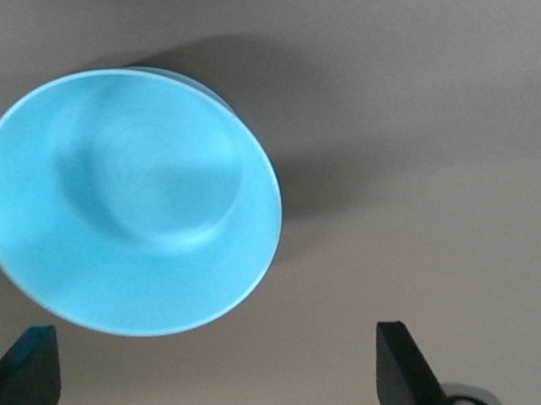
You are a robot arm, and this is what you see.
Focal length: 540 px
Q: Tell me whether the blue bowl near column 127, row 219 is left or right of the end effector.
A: Left.
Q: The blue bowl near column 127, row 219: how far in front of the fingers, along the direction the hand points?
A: 10.3 centimetres.
